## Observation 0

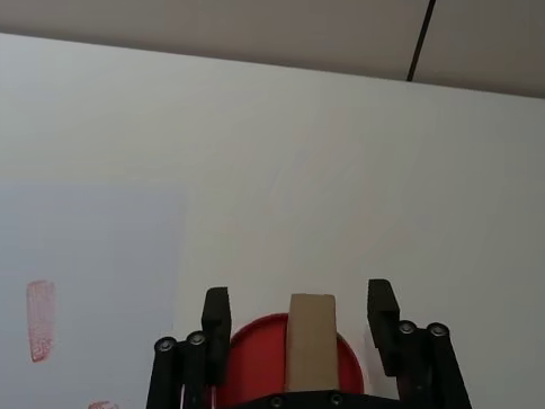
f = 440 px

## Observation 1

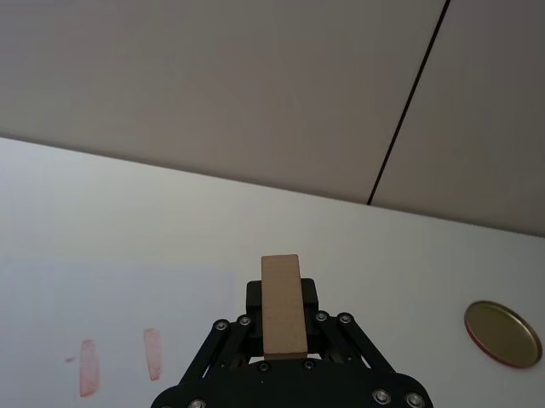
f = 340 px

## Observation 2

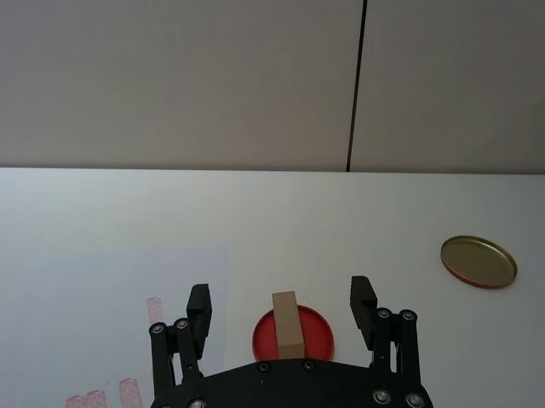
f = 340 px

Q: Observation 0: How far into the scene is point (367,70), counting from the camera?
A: 39.9 cm
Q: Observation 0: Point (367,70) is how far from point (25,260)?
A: 31.1 cm
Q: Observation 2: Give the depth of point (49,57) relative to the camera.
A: 45.3 cm
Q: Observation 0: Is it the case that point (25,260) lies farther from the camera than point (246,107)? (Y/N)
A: N
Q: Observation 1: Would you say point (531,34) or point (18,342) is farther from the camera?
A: point (531,34)
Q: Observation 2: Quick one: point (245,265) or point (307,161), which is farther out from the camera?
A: point (307,161)
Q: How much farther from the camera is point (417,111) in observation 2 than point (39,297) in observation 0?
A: 19.3 cm
